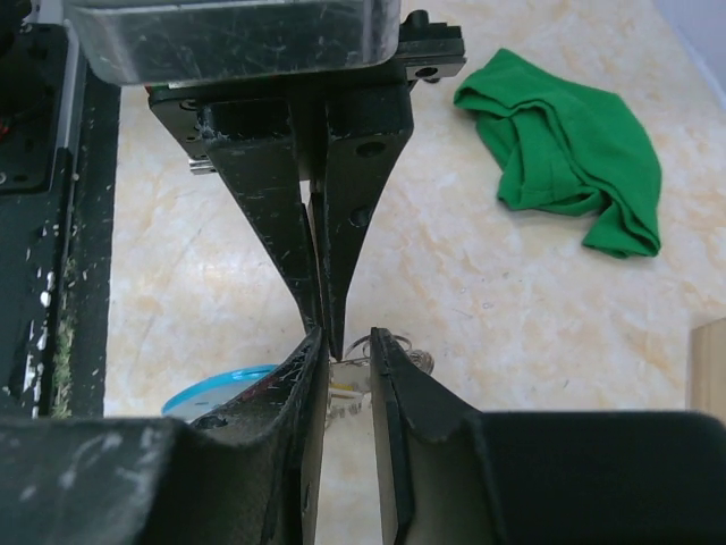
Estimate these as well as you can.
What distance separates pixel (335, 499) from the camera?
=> 31.1 cm
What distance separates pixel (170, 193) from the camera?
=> 39.3 cm
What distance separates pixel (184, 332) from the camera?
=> 34.5 cm
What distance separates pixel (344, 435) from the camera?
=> 33.0 cm
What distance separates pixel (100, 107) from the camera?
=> 42.8 cm
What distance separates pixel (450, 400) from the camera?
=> 8.6 cm
